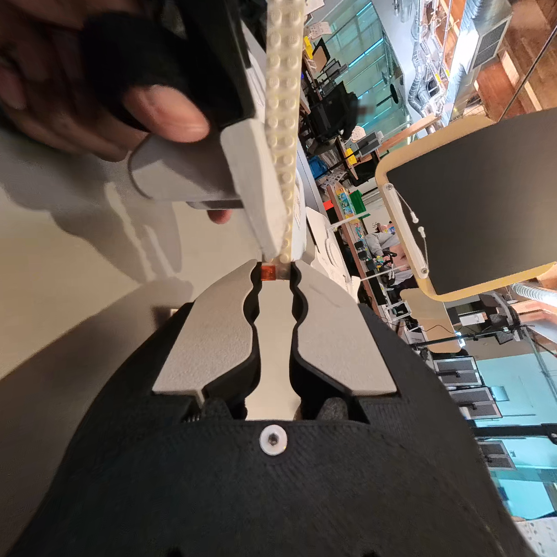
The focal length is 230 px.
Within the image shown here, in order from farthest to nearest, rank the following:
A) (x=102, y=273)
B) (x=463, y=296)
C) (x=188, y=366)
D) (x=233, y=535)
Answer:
(x=463, y=296), (x=102, y=273), (x=188, y=366), (x=233, y=535)

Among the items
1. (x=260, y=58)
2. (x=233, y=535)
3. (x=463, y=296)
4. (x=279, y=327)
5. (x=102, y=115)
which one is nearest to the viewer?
(x=233, y=535)

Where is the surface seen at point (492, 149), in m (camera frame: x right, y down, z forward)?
(0.422, -0.256, 0.462)

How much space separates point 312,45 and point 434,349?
232.40 inches

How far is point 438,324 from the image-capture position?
174.2 cm

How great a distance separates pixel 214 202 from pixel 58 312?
9.7 centimetres

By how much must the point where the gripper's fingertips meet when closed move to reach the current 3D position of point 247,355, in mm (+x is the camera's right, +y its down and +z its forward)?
(-9, 32, -72)

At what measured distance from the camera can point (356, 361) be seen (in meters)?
0.072

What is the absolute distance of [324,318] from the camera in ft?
0.285

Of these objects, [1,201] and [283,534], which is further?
[1,201]

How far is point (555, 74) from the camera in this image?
3049mm

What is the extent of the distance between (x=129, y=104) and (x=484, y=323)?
6.082 metres

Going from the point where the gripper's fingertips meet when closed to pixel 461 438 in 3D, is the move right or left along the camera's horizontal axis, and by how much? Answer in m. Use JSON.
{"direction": "right", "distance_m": 0.043}

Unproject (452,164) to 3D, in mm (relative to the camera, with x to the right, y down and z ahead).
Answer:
(354, -233, 475)

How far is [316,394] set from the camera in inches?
2.80

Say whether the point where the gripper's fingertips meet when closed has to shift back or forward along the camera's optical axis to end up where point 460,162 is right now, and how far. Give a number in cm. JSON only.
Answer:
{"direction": "forward", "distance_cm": 32.7}

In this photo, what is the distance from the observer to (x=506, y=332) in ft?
4.189

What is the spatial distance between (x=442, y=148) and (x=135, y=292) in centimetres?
60.7

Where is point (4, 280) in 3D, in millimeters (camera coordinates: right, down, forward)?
(-120, 1, 102)

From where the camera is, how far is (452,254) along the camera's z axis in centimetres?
47.1

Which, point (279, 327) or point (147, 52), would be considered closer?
point (147, 52)

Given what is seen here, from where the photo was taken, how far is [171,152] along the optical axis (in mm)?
95

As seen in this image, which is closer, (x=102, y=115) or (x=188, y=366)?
(x=188, y=366)

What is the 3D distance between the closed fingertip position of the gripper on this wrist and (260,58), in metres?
0.736

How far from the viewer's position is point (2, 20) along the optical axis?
0.090m

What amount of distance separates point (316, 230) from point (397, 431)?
47.0 cm

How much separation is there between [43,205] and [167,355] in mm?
120
